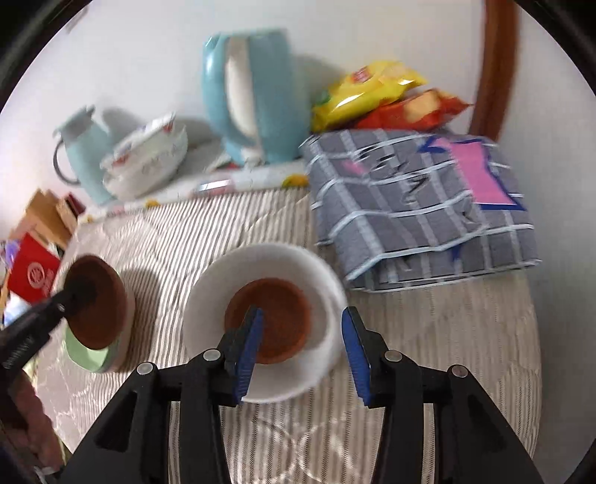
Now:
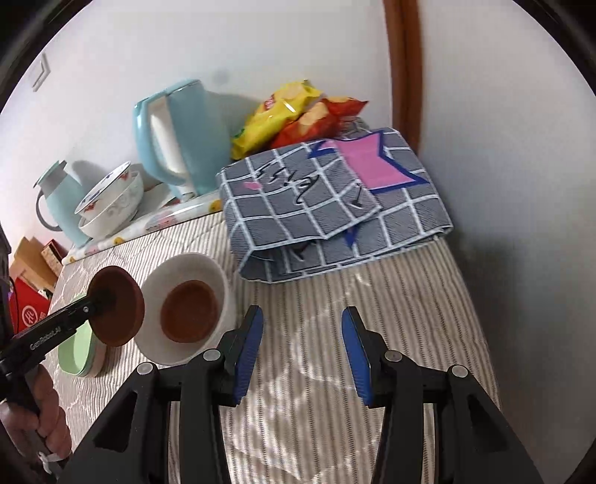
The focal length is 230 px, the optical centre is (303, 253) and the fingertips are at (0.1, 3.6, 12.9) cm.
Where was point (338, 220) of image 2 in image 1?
[449, 231]
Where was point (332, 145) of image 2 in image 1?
[443, 144]
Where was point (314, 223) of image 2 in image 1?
[427, 231]
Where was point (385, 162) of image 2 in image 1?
[489, 177]
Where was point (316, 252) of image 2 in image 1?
[420, 262]
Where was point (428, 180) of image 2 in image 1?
[525, 207]
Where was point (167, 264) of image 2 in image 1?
[243, 250]
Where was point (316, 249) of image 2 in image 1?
[421, 259]
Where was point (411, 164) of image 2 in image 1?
[511, 186]
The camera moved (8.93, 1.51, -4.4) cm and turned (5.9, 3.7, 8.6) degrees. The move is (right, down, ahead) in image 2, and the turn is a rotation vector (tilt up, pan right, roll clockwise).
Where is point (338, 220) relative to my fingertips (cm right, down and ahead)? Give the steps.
In image 1: (449, 231)
Lens distortion: too large to triangulate
Depth ≈ 24.8 cm
Right of the camera = (x - centre x) * depth / focal length = (338 - 303) * 24.8 / 230 = 3.8 cm
Down from the camera = (y - centre y) * depth / focal length = (220 - 253) * 24.8 / 230 = -3.6 cm
Offset = (right, down, depth) - fingertips = (3.8, -3.6, 24.8) - (0.1, 3.6, 12.9) = (3.7, -7.2, 11.9) cm
Is that point where the fingertips would close? no
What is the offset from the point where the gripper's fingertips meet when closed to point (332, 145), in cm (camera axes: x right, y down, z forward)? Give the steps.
In image 1: (443, 144)
Lens distortion: too large to triangulate
Depth ≈ 26.8 cm
Right of the camera ≈ 3.7 cm
Down from the camera ≈ -13.8 cm
Offset = (right, down, depth) - fingertips = (3.7, -13.8, 26.8) - (0.1, 3.6, 12.9) = (3.6, -17.4, 13.9) cm
Is that point where the fingertips would close? no
